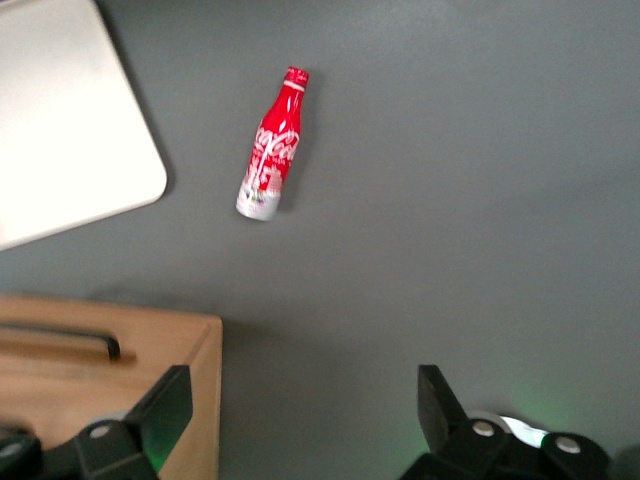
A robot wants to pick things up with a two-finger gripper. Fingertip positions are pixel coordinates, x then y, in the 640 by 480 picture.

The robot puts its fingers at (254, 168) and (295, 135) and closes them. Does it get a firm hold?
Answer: No

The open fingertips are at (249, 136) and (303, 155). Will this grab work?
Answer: Yes

